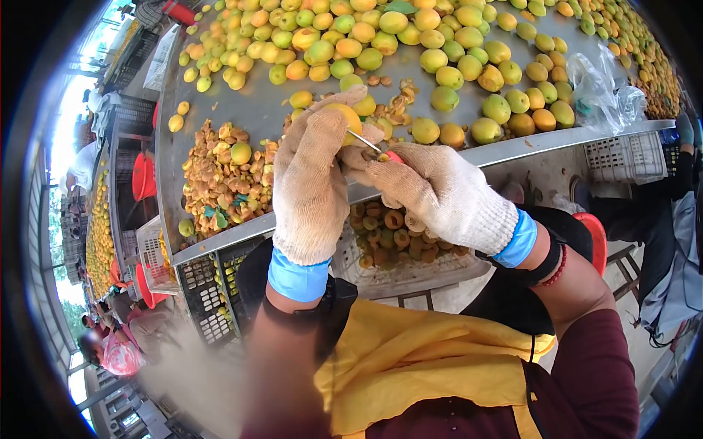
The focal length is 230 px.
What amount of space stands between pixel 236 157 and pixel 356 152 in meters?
0.30

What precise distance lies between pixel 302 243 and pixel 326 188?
51 mm

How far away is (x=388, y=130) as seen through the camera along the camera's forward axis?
0.32 m

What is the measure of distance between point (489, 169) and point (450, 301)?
485 millimetres

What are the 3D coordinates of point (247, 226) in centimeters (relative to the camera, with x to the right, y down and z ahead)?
(-20.7, 0.4, 33.6)

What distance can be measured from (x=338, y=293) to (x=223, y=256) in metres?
0.59

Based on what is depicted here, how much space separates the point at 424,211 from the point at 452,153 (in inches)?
2.27

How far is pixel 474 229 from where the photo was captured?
0.570 feet

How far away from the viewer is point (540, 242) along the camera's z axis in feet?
0.56

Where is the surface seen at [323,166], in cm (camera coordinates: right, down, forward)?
(-3.5, -4.3, 15.8)

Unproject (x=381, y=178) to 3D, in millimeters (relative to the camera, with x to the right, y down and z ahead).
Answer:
(7, -34, 168)

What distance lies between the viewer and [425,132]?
11.34 inches

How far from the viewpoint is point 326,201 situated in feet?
0.56

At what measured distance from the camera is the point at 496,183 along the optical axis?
26.62 inches

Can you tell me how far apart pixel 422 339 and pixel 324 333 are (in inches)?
5.91

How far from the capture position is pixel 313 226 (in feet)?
0.57

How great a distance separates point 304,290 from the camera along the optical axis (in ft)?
0.69

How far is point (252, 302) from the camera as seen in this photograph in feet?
0.92
